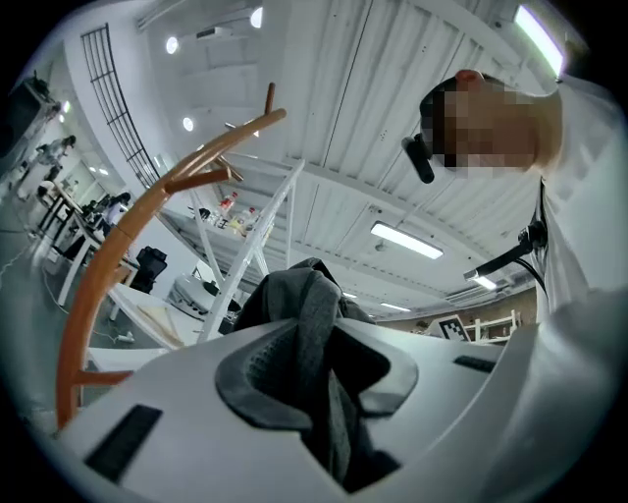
1. Does point (352,156) fall at a range of less than 8 feet from the camera?
[A] Yes [B] No
A
2. Compared with point (364,220), is point (398,201) closer to the camera?
[A] No [B] Yes
B
3. What's the depth of point (283,258) in this frame?
[A] 1.7 feet [B] 3.2 feet [C] 6.0 feet
C
4. Distance from camera to point (294,123): does it exceed 7 feet?
[A] No [B] Yes
A
